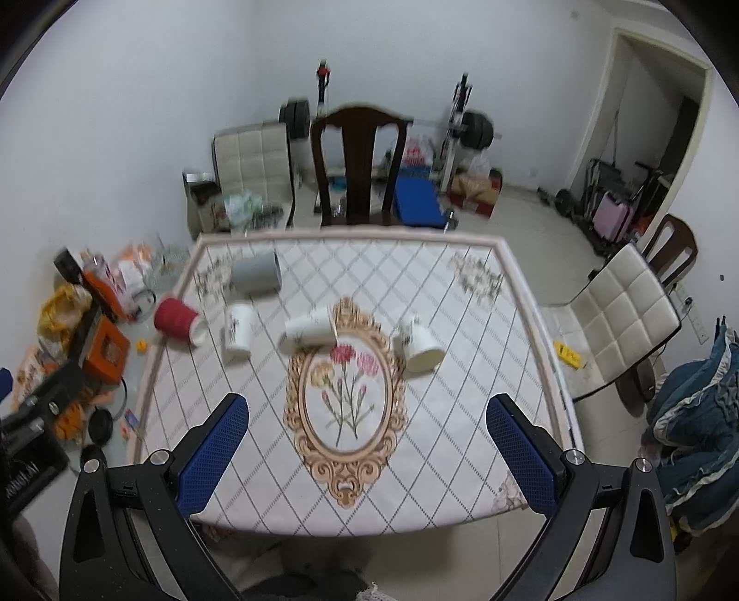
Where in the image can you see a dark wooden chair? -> 357,166
